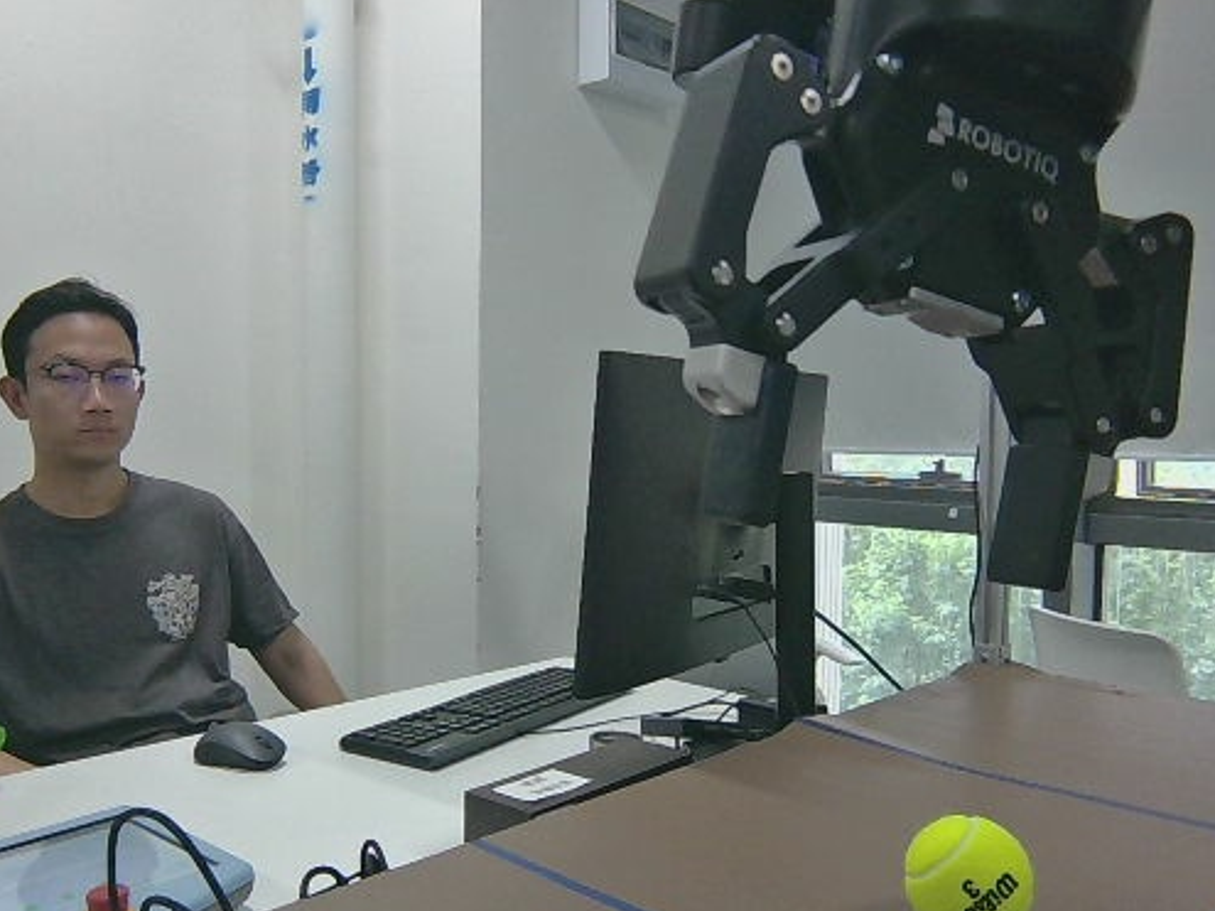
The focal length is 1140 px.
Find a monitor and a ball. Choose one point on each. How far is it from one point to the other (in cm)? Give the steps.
Monitor: at (690, 585), depth ≈ 115.4 cm
Ball: at (968, 868), depth ≈ 61.6 cm
Difference in the image plane ≈ 14.2 cm
Depth difference = 115.4 - 61.6 = 53.8 cm
Straight-line distance = √(difference in the image plane² + depth difference²) = √(14.2² + 53.8²) = 55.6 cm
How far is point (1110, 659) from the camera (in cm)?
193.2
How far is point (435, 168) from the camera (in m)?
2.43
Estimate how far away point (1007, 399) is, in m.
0.29
